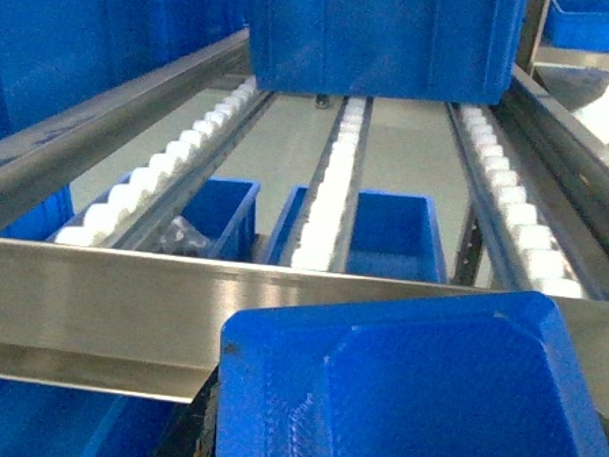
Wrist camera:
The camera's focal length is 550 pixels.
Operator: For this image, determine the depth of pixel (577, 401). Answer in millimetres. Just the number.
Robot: 64
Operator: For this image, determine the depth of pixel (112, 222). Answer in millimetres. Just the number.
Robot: 382
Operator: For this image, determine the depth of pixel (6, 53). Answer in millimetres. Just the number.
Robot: 468
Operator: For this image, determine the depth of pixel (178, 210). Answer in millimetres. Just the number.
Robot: 467
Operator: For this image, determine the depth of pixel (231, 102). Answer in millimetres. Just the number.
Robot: 668
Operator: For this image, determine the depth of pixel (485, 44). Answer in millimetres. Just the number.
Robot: 647
